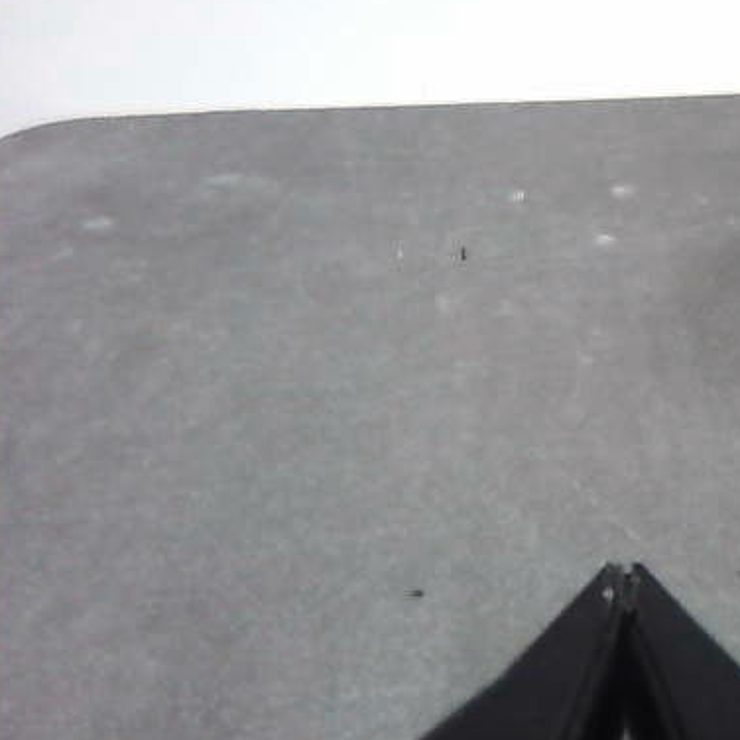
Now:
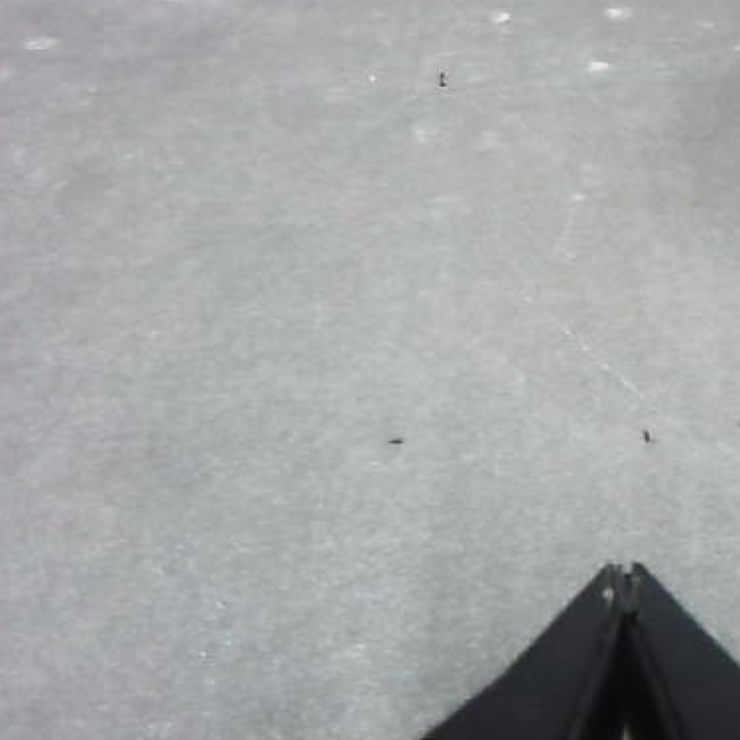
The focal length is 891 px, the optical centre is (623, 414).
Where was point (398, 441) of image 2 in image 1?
[420, 594]
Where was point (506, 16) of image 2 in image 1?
[522, 195]
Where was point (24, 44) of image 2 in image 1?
[84, 224]
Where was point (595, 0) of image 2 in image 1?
[601, 180]
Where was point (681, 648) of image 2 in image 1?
on the gripper
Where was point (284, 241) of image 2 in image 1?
[318, 404]
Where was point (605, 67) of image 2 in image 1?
[610, 240]
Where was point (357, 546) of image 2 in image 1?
[380, 696]
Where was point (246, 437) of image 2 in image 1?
[280, 591]
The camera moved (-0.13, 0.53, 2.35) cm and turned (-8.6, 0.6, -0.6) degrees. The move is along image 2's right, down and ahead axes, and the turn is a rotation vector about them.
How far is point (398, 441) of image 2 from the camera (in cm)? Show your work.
Same point in image 1: (420, 594)
Lens distortion: small
Corrected for the turn = (420, 594) rotated by (8.6, -0.6, 0.6) degrees = (413, 456)
Parallax in x = 413 - 398 = 15 px
Pixels from centre = 413 - 623 = -210 px
Depth = (focal length · move right - pixels from centre · move ahead) / parallax = (891 · (-0.13) - (-210) · 2.35) / 15 = (-115.83 - (-493.5)) / 15 = 377.67 / 15 = 25.2 cm
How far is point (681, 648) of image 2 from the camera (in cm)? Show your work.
Same point in image 1: it moves with the camera, so can't triangulate
Depth ≈ 10.1 cm
